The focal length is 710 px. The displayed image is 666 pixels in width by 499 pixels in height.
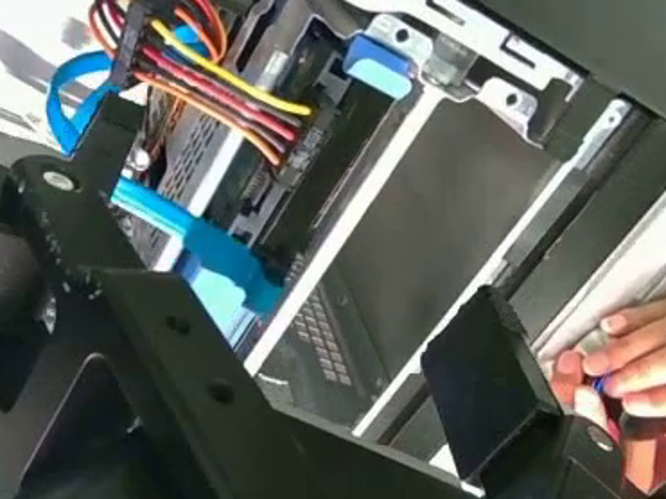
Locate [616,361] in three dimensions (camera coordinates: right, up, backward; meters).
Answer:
(0.172, -0.069, -0.451)

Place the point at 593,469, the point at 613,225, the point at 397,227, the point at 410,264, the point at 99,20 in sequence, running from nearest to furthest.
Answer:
1. the point at 593,469
2. the point at 99,20
3. the point at 613,225
4. the point at 410,264
5. the point at 397,227

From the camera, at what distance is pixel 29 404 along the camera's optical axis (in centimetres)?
9.2

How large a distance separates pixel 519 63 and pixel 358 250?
0.506 ft

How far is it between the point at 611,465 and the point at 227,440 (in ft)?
0.241

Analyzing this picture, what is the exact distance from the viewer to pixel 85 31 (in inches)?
12.04

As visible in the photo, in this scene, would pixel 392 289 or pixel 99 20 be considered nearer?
pixel 99 20

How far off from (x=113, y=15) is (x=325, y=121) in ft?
0.194

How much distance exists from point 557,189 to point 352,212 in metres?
0.056

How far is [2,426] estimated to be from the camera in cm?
9.5

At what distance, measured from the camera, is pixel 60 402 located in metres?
0.088

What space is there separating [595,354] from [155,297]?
1.394 ft

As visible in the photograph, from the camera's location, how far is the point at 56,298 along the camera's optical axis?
8.9 cm

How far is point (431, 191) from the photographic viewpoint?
27.9cm

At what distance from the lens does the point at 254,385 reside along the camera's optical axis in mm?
81

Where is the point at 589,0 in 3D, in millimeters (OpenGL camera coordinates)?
(57, 55, -164)

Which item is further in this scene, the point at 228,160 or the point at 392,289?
the point at 392,289

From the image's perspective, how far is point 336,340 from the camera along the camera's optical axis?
0.291m

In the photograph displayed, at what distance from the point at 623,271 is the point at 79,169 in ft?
1.362

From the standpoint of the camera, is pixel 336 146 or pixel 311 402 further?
pixel 311 402

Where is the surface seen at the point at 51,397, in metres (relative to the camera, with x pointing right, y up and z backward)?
(-0.037, -0.019, -0.089)

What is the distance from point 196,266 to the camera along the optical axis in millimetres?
200

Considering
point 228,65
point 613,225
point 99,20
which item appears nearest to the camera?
point 99,20
